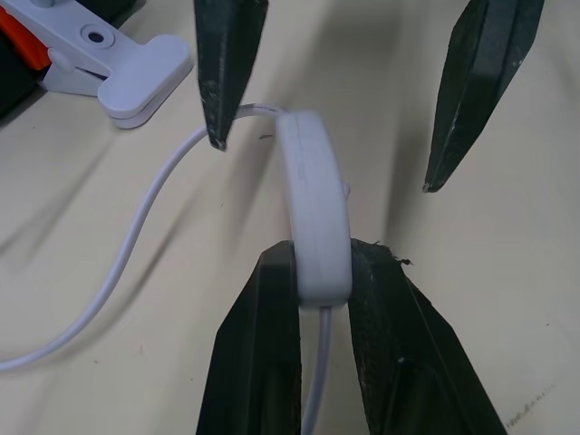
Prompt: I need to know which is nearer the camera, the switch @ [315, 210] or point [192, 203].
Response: switch @ [315, 210]

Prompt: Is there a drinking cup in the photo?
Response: No, there is no drinking cup in view.

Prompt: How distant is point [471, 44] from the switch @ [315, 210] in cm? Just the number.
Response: 5.7

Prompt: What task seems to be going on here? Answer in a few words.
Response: Gripping a white part on a cable

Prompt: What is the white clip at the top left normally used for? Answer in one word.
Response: Clamping

